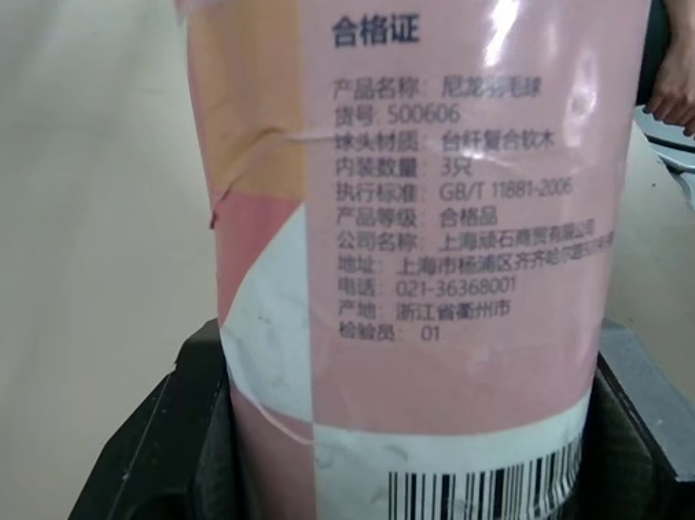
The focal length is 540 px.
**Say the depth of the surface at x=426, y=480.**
6 cm.

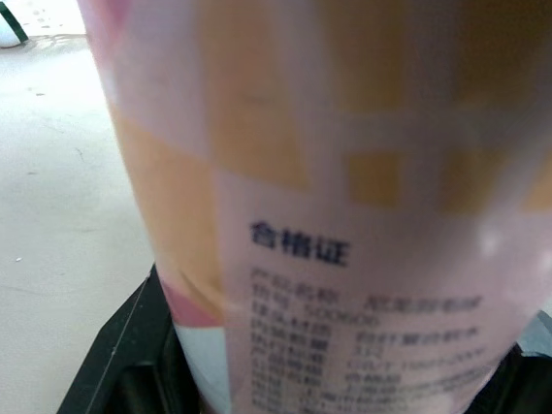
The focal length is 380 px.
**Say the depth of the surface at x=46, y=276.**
12 cm.

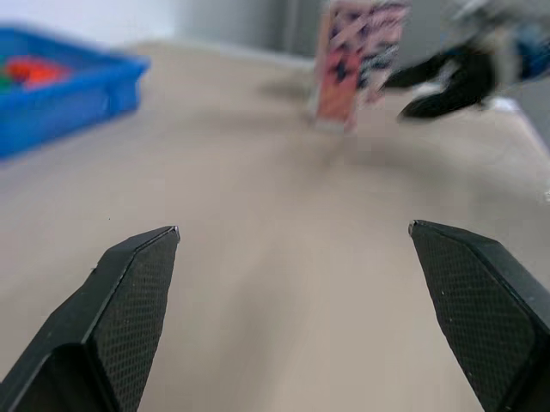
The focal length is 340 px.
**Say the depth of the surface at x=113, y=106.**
37 cm.

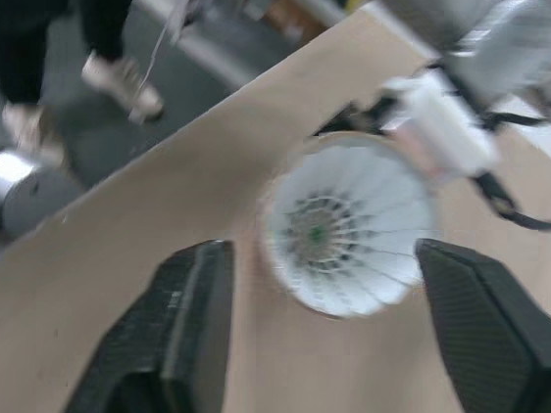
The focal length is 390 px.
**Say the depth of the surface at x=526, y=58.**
21 cm.

